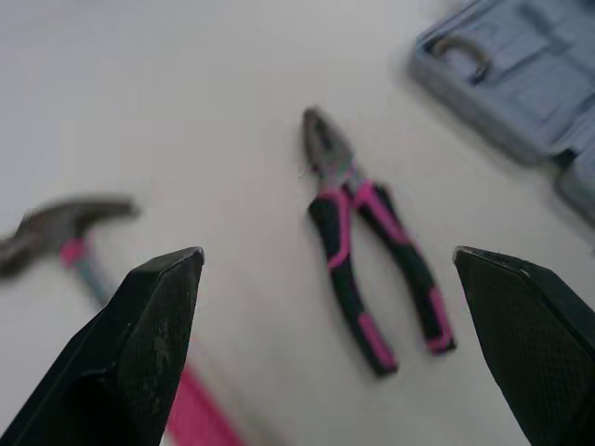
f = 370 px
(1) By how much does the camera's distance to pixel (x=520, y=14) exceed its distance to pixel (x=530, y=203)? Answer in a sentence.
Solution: The range offset of pixel (x=520, y=14) beyond pixel (x=530, y=203) is 5.9 cm.
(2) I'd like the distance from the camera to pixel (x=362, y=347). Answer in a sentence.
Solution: The distance between the lens and pixel (x=362, y=347) is 17.7 cm.
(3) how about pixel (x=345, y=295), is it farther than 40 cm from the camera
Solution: no
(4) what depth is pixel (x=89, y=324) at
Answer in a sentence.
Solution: Seen from the camera, pixel (x=89, y=324) lies at a depth of 6.3 cm.
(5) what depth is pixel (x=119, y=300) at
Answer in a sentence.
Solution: Looking through the camera, pixel (x=119, y=300) is about 6.7 cm away.
